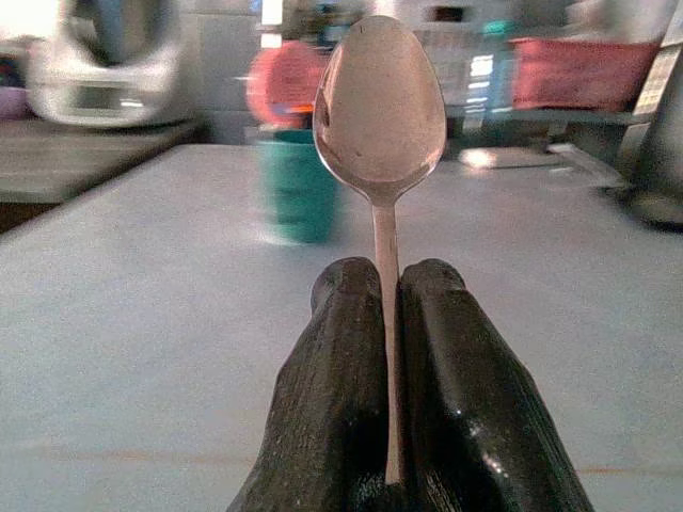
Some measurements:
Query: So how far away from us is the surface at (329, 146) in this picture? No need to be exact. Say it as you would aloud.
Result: thirteen centimetres
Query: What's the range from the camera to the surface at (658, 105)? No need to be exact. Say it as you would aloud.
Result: seventy-eight centimetres
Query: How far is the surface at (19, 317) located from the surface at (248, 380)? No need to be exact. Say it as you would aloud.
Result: sixteen centimetres
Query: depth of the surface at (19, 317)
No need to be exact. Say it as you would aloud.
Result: twenty-seven centimetres
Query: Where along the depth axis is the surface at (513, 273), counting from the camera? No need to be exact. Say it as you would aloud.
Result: thirty-six centimetres
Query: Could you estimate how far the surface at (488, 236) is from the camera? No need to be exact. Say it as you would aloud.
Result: forty-three centimetres
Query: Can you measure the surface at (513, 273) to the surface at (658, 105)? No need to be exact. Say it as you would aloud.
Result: sixty-six centimetres
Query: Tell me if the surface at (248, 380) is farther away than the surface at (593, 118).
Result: no
